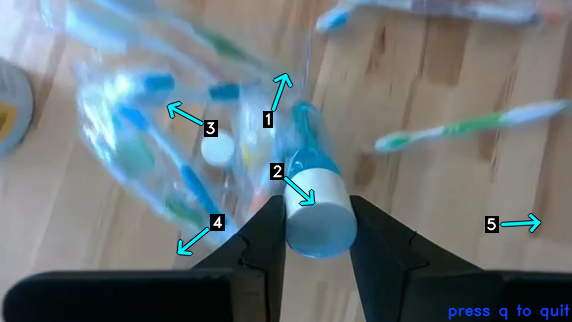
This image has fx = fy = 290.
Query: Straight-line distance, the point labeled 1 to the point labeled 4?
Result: Around 7.9 inches, point to point.
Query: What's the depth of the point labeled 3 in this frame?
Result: Close to 11.6 inches.
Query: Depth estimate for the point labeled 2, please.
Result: Roughly 3.4 inches from the viewpoint.
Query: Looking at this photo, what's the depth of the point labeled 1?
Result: 11.5 inches or so.
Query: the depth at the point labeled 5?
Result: Looks like 10.4 inches.
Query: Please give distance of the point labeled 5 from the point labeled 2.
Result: 11.3 inches
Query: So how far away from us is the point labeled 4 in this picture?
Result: I'd estimate 11.1 inches.
